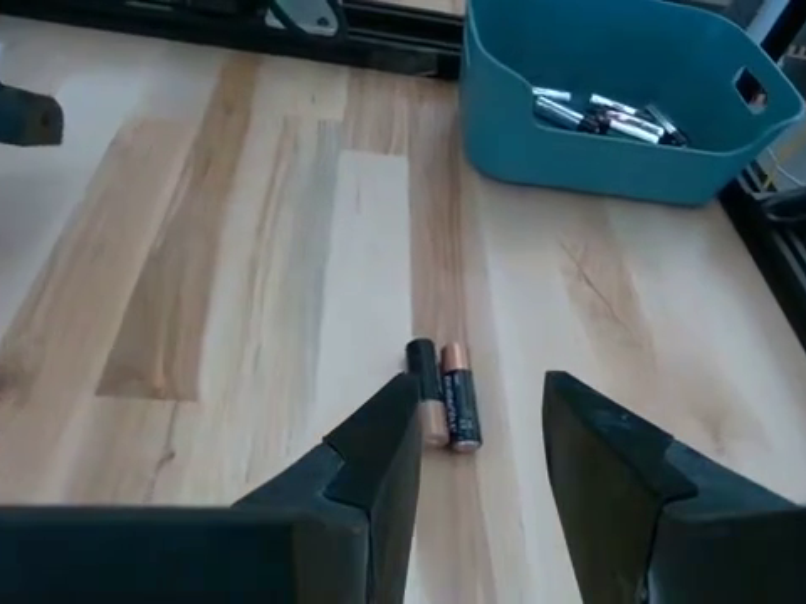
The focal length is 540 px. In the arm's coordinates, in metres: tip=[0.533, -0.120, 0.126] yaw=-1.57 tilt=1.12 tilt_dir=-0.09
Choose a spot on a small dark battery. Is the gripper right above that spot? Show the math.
Small dark battery: at (457, 378)
Going straight down, the gripper lands at: (395, 579)
Offset right in the image ≈ 0.022 m
Offset up in the image ≈ 0.079 m
Image right, in the arm's axes = (cos(yaw), sin(yaw)) = (cos(-1.57), sin(-1.57)) = (0.001, -1.000)
Image up, in the arm's axes = (-sin(yaw), cos(yaw)) = (1.000, 0.001)
Move = offset right × image right + offset up × image up = 0.022 × (0.001, -1.000) + 0.079 × (1.000, 0.001) = (0.079, -0.022) m
New position = tip + move = (0.533, -0.120) + (0.079, -0.022) = (0.612, -0.142) m
Distance to move = √(0.079² + (-0.022)²) = 0.082 m
Lined up (within 0.02 m)? 0.082 ≥ 0.02, so no
